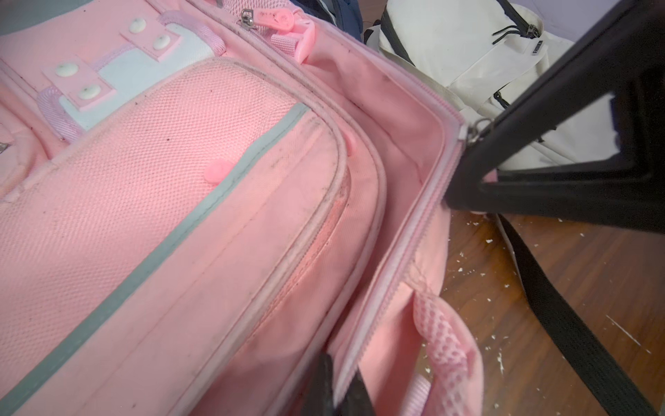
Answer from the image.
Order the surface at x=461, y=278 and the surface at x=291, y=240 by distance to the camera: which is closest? the surface at x=291, y=240
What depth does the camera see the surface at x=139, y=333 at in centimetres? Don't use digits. nine centimetres
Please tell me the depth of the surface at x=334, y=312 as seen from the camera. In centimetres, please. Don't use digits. nine centimetres
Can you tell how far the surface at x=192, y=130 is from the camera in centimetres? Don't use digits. twelve centimetres
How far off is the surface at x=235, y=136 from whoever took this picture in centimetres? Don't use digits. twelve centimetres
